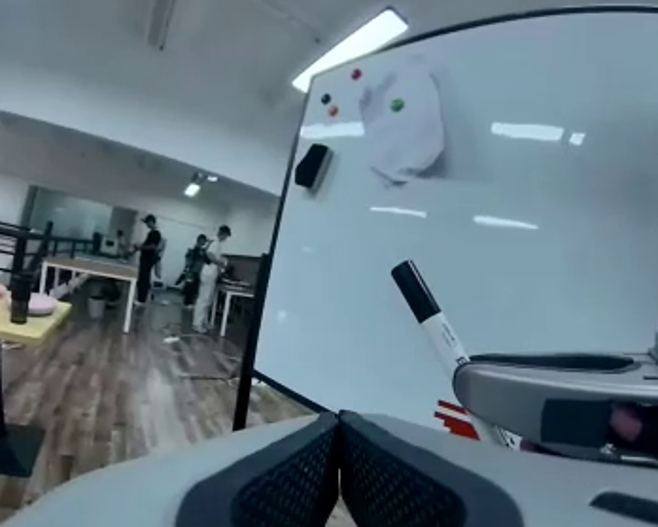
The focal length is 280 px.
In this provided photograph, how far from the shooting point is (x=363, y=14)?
1.93 metres

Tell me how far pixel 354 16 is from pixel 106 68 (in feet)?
7.94

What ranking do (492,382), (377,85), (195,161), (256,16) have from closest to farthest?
(492,382) < (377,85) < (256,16) < (195,161)

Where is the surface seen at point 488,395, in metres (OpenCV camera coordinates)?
(0.075, 0.062, 0.116)

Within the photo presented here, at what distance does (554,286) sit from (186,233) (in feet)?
16.98

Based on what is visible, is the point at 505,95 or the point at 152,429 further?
the point at 152,429

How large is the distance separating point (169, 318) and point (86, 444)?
3.22 m

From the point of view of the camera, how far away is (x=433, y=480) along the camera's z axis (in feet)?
0.20

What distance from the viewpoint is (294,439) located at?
0.08 meters

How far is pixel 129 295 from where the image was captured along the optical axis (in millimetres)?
3181

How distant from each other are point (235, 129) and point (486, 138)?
3.19m

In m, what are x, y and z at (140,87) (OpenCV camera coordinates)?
(-1.914, -1.805, 2.361)

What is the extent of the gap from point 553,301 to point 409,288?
0.35 metres

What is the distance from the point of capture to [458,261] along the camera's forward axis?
465mm

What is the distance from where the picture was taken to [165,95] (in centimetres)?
252.6

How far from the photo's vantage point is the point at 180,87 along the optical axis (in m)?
2.60

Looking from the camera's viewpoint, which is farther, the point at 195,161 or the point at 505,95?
the point at 195,161

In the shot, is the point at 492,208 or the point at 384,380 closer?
the point at 492,208

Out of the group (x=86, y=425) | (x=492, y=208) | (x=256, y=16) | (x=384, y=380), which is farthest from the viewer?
(x=256, y=16)

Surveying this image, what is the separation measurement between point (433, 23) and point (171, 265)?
15.885 ft

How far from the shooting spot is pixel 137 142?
245.9cm

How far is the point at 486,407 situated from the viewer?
0.12 meters

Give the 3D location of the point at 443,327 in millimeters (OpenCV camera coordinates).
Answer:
(63, 36, 150)
